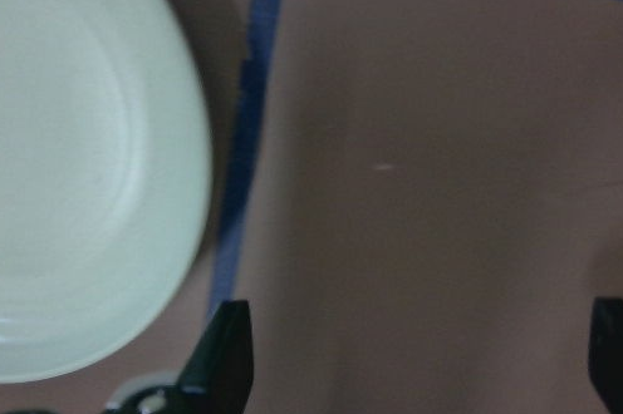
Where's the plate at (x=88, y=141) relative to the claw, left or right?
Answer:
Left.
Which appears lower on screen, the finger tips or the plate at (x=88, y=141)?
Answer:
The finger tips.
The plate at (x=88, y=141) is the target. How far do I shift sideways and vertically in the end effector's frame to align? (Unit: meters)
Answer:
Left 0.115m, then up 0.040m.
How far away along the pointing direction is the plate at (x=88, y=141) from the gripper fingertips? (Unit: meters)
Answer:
0.056m.
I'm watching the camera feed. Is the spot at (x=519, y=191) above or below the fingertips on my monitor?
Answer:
Above.
